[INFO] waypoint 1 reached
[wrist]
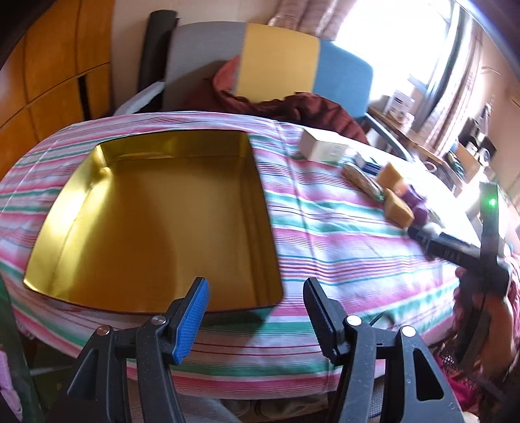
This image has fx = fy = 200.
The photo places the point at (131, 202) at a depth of 240 millimetres.
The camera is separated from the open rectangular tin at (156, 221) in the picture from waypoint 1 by 228 millimetres.
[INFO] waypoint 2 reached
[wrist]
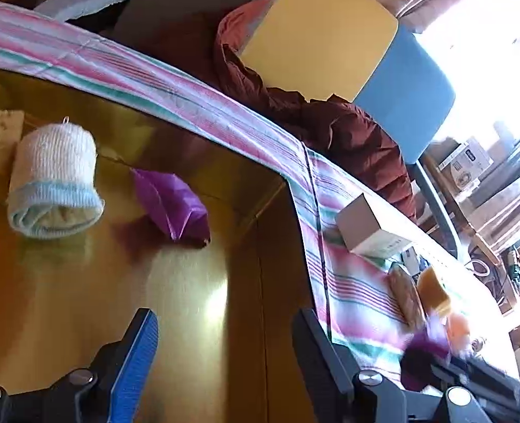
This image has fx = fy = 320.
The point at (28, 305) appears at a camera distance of 134 millimetres.
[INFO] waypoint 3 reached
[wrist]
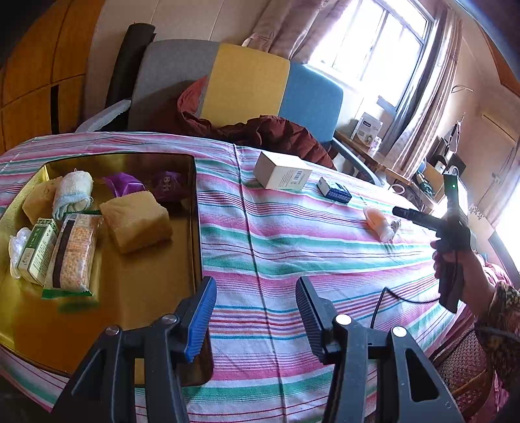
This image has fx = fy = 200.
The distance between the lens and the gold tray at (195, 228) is 174 millimetres.
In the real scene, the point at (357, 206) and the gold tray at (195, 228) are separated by 418 millimetres, point to point.
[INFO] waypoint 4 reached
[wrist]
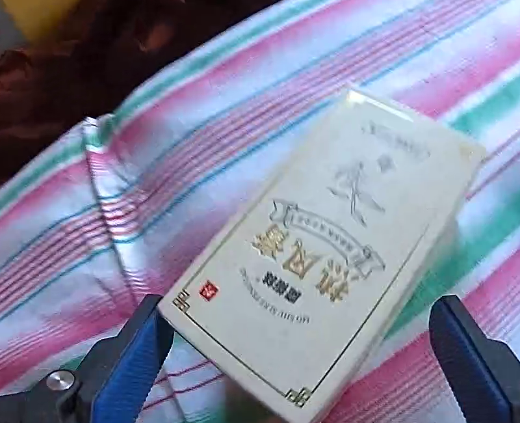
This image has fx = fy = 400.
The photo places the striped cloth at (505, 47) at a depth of 178 millimetres.
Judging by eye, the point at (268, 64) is 211 millimetres from the camera.
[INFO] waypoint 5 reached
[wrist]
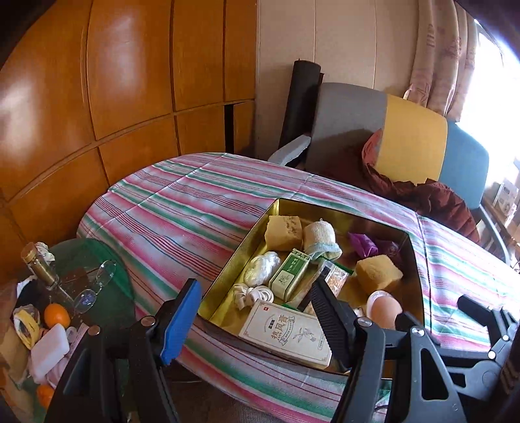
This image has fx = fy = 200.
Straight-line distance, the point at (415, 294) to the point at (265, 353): 222 millimetres.
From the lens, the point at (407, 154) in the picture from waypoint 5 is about 745 millimetres away.
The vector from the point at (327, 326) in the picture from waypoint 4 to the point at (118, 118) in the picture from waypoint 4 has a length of 188 millimetres.
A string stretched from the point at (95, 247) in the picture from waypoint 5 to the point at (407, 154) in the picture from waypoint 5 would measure 1265 millimetres.
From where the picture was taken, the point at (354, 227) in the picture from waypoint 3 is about 363 millimetres away.
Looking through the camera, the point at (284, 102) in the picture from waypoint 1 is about 642 millimetres away.
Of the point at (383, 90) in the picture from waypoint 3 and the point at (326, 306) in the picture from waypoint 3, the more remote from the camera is the point at (383, 90) in the picture from waypoint 3.
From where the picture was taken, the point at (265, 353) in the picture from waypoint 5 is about 166 millimetres away.
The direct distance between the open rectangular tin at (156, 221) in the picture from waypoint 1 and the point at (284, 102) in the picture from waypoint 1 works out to 662 millimetres.
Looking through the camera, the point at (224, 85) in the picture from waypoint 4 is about 212 millimetres away.
